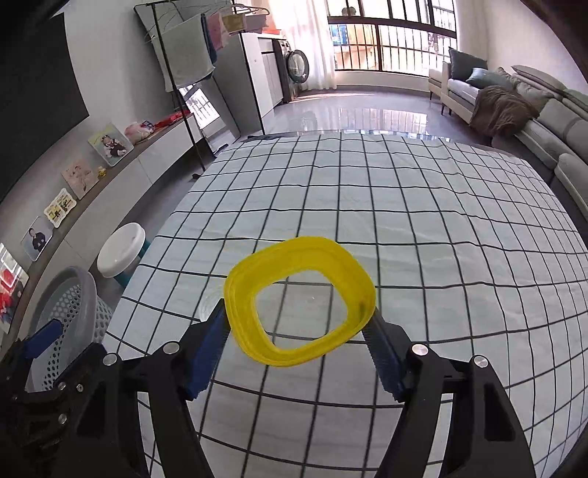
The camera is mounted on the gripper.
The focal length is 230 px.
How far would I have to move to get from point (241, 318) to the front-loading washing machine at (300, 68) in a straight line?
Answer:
about 304 cm
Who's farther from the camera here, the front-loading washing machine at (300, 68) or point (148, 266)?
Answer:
the front-loading washing machine at (300, 68)
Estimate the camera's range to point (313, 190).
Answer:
about 27 cm
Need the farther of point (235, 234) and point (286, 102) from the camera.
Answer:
point (286, 102)
